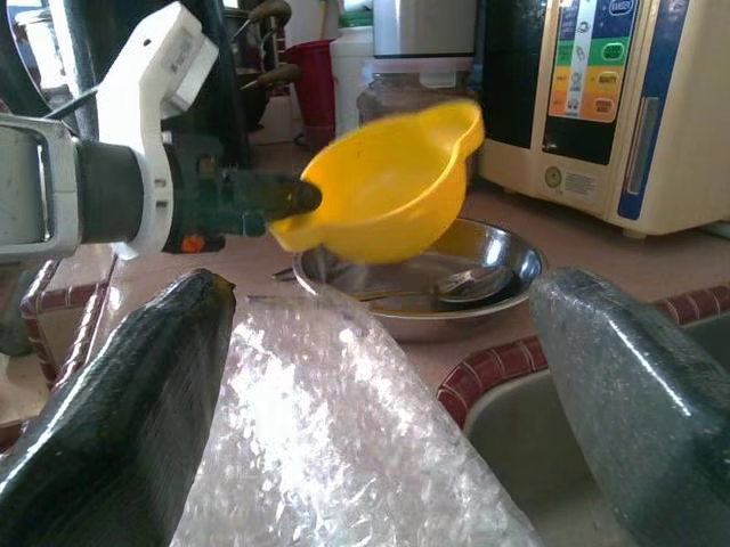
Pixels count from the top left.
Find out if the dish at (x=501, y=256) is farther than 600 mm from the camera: Nope
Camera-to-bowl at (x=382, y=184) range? 341 mm
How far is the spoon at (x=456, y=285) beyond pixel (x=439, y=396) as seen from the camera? 72 mm
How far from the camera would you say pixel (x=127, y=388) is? 60 mm
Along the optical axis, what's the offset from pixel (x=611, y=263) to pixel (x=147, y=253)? -136 mm
